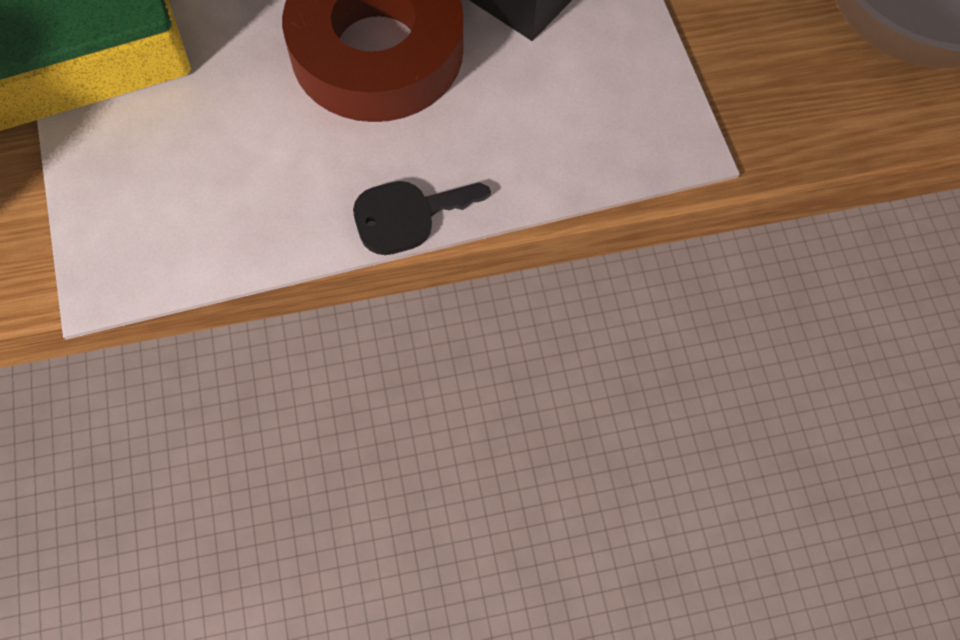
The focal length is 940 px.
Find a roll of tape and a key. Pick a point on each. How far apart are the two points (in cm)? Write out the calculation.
Roll of tape: pixel (374, 74), depth: about 34.5 cm
Key: pixel (406, 213), depth: about 34.0 cm
Difference in the image plane: about 5.3 cm
Depth difference = 34.5 - 34.0 = 0.5 cm
Total distance = sqrt(difference in the image plane^2 + depth difference^2) = sqrt(5.3^2 + 0.5^2) = 5.3 cm
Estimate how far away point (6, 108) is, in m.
0.344
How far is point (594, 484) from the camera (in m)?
1.078
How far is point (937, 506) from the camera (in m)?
1.075
